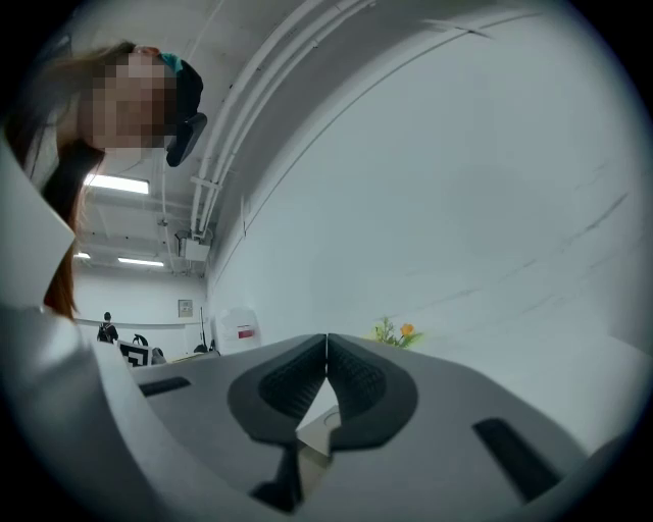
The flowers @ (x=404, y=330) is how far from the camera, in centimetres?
The depth is 33.1 cm.
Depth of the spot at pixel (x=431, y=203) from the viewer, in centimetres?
40.1 cm from the camera.
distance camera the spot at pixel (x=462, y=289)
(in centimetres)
Depth: 32.8 cm.
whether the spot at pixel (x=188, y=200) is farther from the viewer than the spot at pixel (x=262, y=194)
yes
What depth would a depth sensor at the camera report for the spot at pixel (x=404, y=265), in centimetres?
Somewhere near 45.0 cm.
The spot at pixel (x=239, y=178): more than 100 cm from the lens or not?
yes
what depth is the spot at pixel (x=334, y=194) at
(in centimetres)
I'd say 68.2 cm.
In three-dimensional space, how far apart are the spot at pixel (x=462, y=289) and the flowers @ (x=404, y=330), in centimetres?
Around 19.8 cm.
